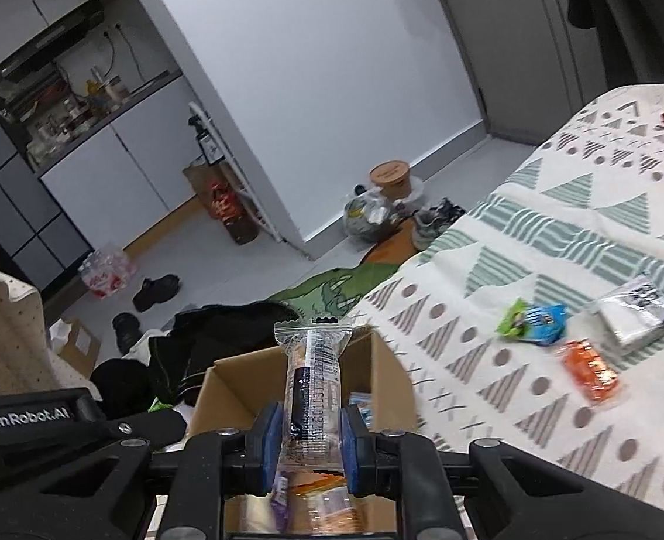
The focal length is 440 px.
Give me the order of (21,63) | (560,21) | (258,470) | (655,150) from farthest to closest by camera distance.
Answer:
(21,63) > (560,21) > (655,150) > (258,470)

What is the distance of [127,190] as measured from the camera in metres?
2.220

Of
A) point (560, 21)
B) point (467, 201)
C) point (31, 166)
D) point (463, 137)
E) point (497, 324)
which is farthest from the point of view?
point (31, 166)

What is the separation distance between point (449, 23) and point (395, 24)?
0.834 ft

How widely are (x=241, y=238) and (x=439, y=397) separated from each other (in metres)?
1.526

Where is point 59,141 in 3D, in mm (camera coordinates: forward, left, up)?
(1997, 1482, 741)

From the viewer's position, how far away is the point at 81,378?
816 millimetres

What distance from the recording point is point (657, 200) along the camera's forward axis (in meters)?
0.384

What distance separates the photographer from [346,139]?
4.626 ft

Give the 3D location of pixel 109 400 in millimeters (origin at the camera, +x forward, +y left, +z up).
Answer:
(1116, 650, -373)

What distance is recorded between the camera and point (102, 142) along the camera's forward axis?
6.754 feet

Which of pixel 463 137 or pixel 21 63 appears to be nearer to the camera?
pixel 463 137

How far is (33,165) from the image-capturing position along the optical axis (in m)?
2.095

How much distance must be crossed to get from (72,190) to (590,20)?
2385mm

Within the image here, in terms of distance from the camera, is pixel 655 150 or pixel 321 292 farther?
pixel 321 292

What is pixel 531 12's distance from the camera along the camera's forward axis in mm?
1107

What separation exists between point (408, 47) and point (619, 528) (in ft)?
5.235

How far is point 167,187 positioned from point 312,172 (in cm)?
128.1

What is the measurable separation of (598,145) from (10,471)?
0.659 m

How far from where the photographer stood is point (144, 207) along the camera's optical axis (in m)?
2.300

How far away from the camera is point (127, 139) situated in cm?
212.6

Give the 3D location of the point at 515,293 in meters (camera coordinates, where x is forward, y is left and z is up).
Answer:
(0.397, -0.178, -0.020)

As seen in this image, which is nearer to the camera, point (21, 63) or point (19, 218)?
point (21, 63)
